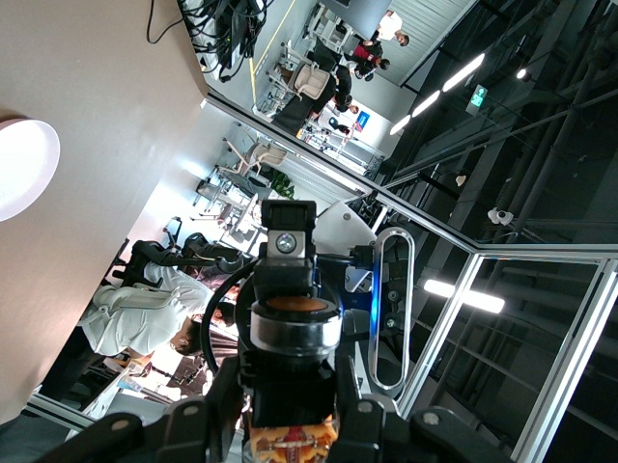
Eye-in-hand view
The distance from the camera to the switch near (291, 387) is 14 cm.
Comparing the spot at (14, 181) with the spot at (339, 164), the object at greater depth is the spot at (339, 164).
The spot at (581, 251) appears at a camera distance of 91 cm.
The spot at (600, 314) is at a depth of 82 cm.
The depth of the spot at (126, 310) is 208 cm.
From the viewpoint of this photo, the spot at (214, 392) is 13 cm away.
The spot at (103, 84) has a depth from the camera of 69 cm.
